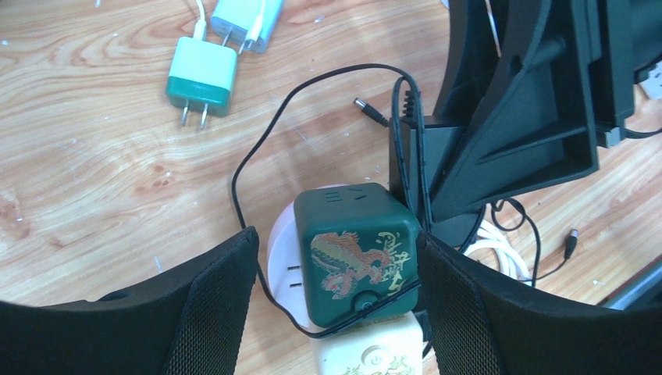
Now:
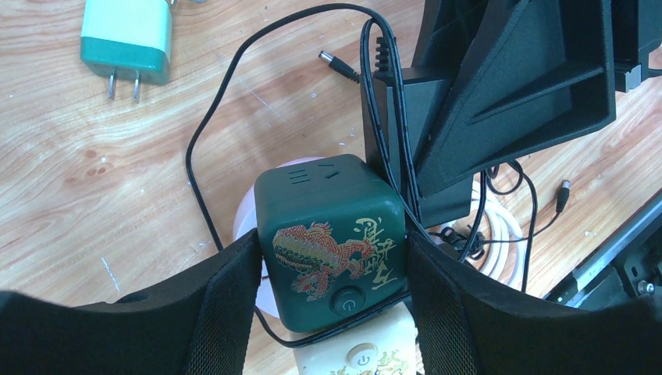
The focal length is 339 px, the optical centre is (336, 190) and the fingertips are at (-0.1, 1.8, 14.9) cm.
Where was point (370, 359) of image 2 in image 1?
[382, 360]
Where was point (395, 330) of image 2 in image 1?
[404, 336]
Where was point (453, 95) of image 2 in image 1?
[465, 140]
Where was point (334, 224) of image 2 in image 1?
[361, 234]
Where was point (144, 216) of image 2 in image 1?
[194, 224]
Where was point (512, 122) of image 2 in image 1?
[513, 165]
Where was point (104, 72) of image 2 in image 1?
[180, 103]
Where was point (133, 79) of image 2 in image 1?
[201, 110]
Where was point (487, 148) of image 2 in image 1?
[492, 185]
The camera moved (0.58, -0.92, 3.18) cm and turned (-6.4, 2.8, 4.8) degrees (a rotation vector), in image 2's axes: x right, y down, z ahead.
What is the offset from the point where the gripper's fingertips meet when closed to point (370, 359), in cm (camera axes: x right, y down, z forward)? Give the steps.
Same point in image 1: (382, 360)
Lens distortion: small
With the camera's turn undone = (382, 360) rotated by (6.4, -2.8, -4.8) degrees = (375, 311)
Disparity in y = 311 − 359 = -48 px
Pixels from centre = 311 − 190 = 121 px
Depth = (focal length × move down − pixels from centre × move ahead) ÷ disparity = (339 × (-0.92) − 121 × 3.18) ÷ (-48) = (-311.88 − 384.78) ÷ (-48) = -696.66 ÷ (-48) = 14.5 cm
Right of the camera = (x − centre x) × depth ÷ focal length = (370 − 336) × 14.5 ÷ 339 = 1.5 cm
Down from the camera = (y − centre y) × depth ÷ focal length = (359 − 190) × 14.5 ÷ 339 = 7.2 cm
Offset = (right, down, depth) − fingertips = (1.5, 7.2, 14.5) − (-0.1, 1.8, 14.9) = (1.6, 5.4, -0.4) cm
Between the fingers? no
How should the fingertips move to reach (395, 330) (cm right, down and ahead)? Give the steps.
Same point in image 1: (404, 336)
Lens distortion: small
With the camera's turn undone = (404, 336) rotated by (6.4, -2.8, -4.8) degrees = (394, 287)
Disparity in y = 287 − 330 = -43 px
Pixels from centre = 287 − 190 = 97 px
Depth = (focal length × move down − pixels from centre × move ahead) ÷ disparity = (339 × (-0.92) − 97 × 3.18) ÷ (-43) = (-311.88 − 308.46) ÷ (-43) = -620.34 ÷ (-43) = 14.4 cm
Right of the camera = (x − centre x) × depth ÷ focal length = (395 − 336) × 14.4 ÷ 339 = 2.5 cm
Down from the camera = (y − centre y) × depth ÷ focal length = (330 − 190) × 14.4 ÷ 339 = 5.9 cm
Offset = (right, down, depth) − fingertips = (2.5, 5.9, 14.4) − (-0.1, 1.8, 14.9) = (2.6, 4.1, -0.5) cm
Between the fingers? no
